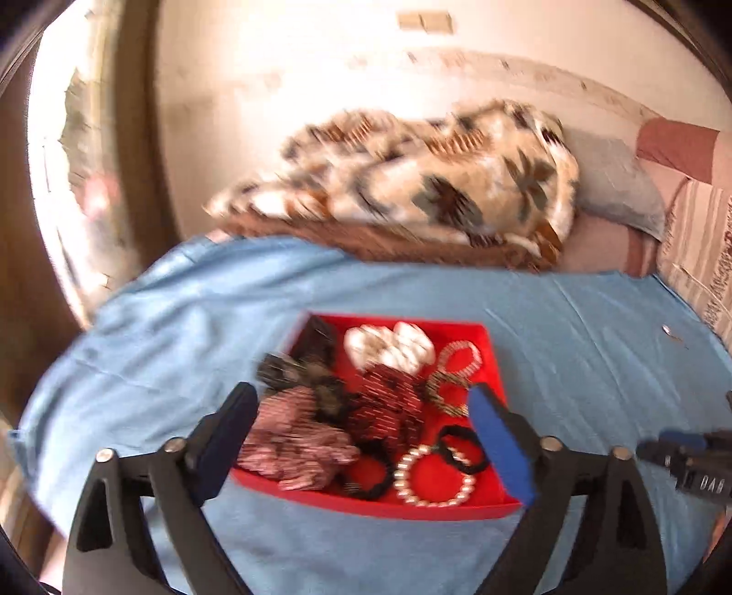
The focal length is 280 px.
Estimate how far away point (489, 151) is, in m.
0.479
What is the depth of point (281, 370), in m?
0.226
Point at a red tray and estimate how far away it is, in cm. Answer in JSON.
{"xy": [435, 482], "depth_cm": 20.1}
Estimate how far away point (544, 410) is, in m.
0.253
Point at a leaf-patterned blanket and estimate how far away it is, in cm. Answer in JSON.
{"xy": [486, 176], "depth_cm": 47.0}
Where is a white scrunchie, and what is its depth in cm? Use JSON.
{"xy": [405, 348], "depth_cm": 31.3}
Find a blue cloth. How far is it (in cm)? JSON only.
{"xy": [590, 366], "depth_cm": 29.2}
